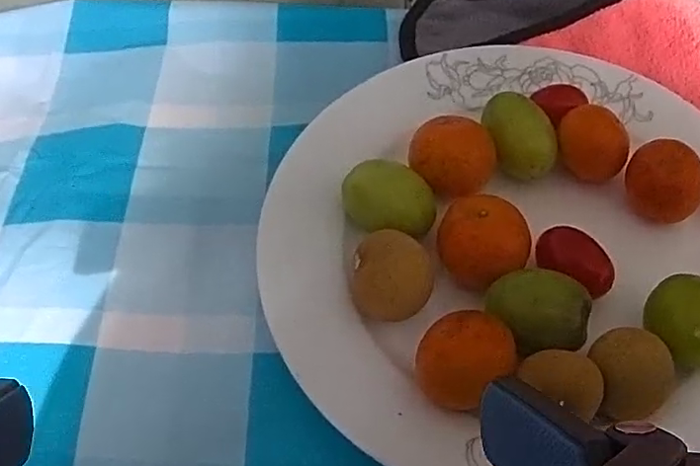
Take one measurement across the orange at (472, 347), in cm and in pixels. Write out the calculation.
Real size: about 3.2 cm
Opposite edges: (424, 394), (501, 321)
Apparent size = sqrt((501 - 424)^2 + (394 - 321)^2) = 106 px
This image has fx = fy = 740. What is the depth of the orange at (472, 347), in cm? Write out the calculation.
Distance = focal length * real size / apparent size = 740 * 3.2 / 106 = 22.3 cm
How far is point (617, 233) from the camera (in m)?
0.26
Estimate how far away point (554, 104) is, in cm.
27.7
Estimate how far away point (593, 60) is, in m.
0.30
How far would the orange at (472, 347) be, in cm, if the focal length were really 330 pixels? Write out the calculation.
Distance = focal length * real size / apparent size = 330 * 3.2 / 106 = 10.0 cm
